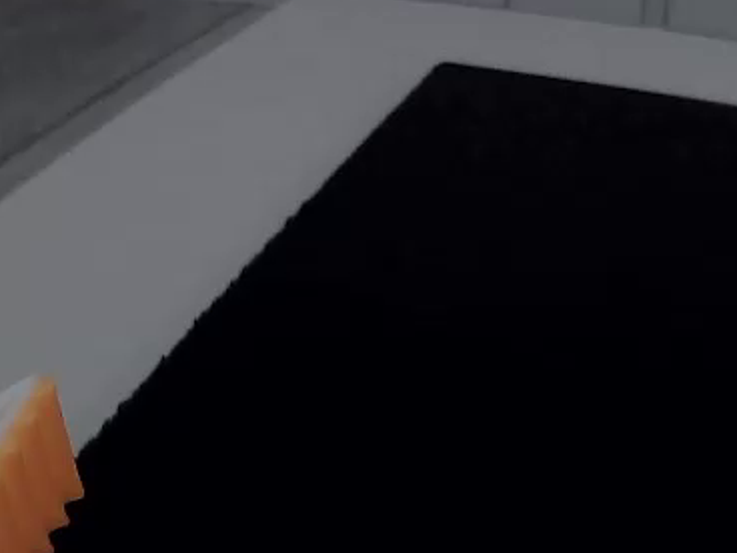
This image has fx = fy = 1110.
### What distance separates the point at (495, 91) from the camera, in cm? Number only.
83.6

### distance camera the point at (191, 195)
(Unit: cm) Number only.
69.2

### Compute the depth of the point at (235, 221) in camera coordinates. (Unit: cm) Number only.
65.9

